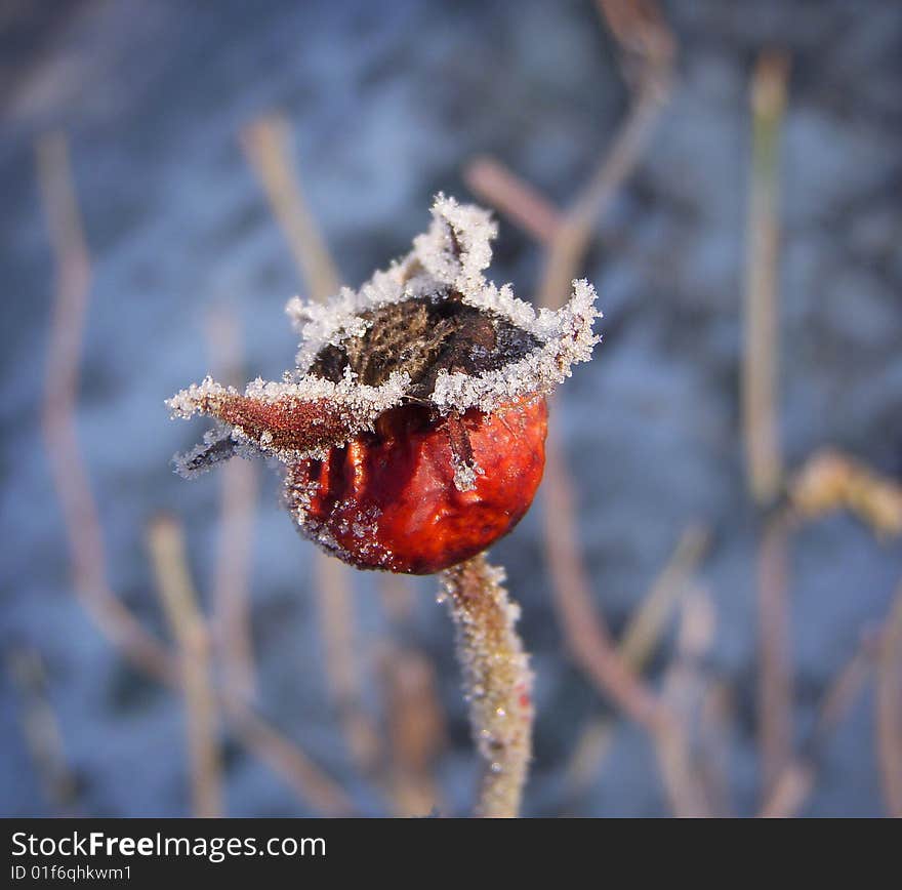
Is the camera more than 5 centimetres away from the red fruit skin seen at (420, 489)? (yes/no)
Yes
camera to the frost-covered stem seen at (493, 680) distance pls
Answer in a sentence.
It's roughly 8.5 centimetres from the lens.
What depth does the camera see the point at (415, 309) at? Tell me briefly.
Close to 7.9 centimetres.
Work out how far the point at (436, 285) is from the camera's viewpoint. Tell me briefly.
Depth: 8.0 centimetres.
